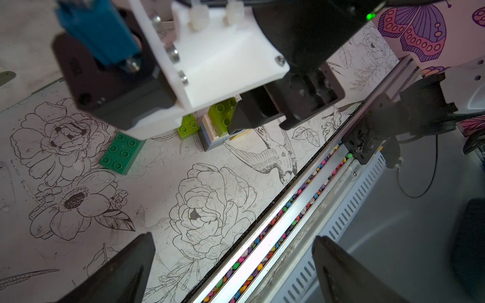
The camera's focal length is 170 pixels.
Q: Work out how far left or right the long dark green brick located at (119, 154) is from the claw. Measure in cm. No need to be exact.
A: left 15 cm
Q: remaining TCP advance to the long dark green brick located at (119, 154)? Measure in cm. No need to be exact.
A: 14 cm
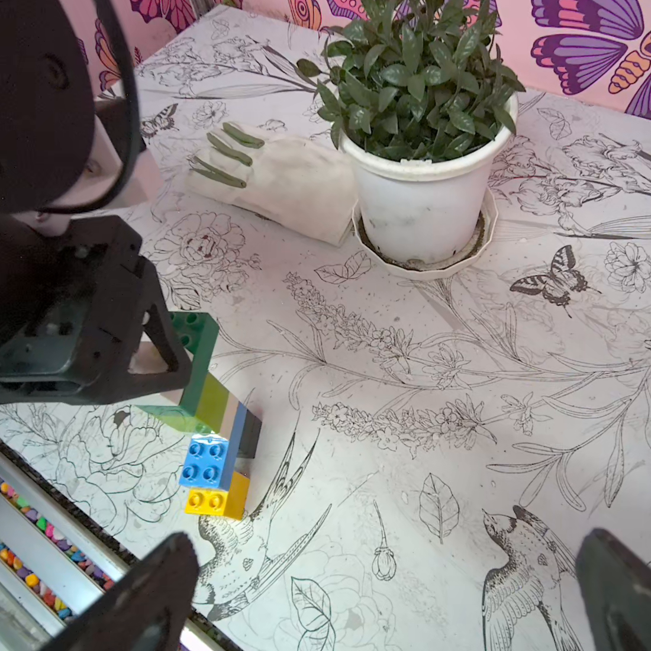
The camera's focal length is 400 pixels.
Q: Work out how far left or right the giraffe located at (215, 435) is from the claw. Measure in cm. No need to be exact.
A: left 13 cm
Q: remaining TCP advance to the giraffe located at (215, 435)? Measure in cm. No need to be exact.
A: 18 cm
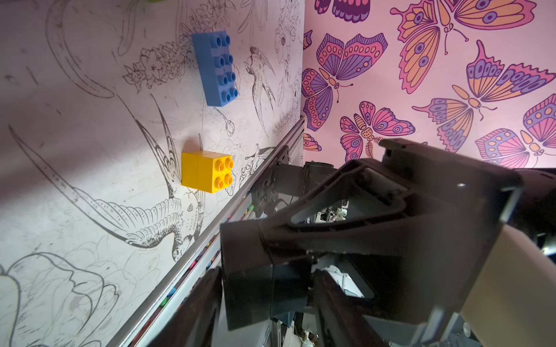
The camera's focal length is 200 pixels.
Q: Work out how far left or right the long blue brick located at (215, 68) is from the claw. Measure in cm. No need to be exact.
A: left 5 cm
Q: remaining TCP advance to the long blue brick located at (215, 68)? Measure in cm. No need to be exact.
A: 15 cm
